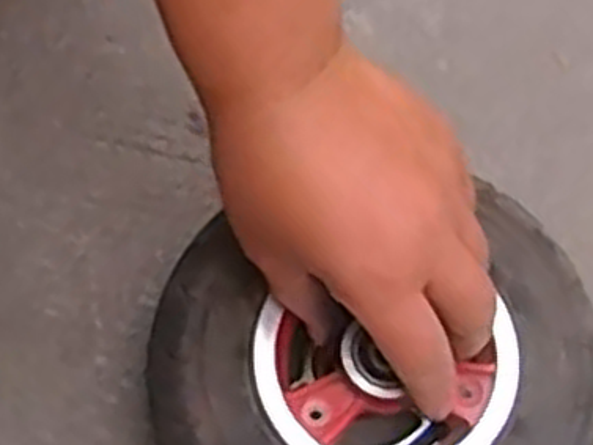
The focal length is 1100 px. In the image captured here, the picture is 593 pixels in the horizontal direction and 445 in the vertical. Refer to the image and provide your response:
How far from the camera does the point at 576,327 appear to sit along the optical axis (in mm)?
438

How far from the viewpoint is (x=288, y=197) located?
367mm

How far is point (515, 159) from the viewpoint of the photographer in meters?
0.516

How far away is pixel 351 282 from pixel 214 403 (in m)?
0.086

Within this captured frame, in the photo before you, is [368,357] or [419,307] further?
[368,357]

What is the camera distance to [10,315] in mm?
510

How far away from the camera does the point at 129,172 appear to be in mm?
536

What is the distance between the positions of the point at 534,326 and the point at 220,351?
0.126 m

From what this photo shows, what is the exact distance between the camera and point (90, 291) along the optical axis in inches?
20.16

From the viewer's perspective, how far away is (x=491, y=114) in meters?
0.526

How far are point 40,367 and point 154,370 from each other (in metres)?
0.092

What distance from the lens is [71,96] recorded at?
0.551m

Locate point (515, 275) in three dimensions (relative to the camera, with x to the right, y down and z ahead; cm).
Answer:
(9.0, 2.2, 44.7)

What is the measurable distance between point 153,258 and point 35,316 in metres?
0.059

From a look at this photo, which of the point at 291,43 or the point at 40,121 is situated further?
the point at 40,121

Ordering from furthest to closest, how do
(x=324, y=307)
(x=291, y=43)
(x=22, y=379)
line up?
1. (x=22, y=379)
2. (x=324, y=307)
3. (x=291, y=43)

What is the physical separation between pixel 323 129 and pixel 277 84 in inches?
0.85

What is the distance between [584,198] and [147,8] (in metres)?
0.238

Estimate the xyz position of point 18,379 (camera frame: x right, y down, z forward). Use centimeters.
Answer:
(-12.4, 7.1, 49.8)

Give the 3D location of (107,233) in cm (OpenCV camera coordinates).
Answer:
(-8.8, 0.6, 52.3)

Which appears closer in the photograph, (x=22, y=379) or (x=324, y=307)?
(x=324, y=307)

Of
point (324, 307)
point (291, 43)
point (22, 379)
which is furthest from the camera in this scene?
point (22, 379)

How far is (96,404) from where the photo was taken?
19.28 inches
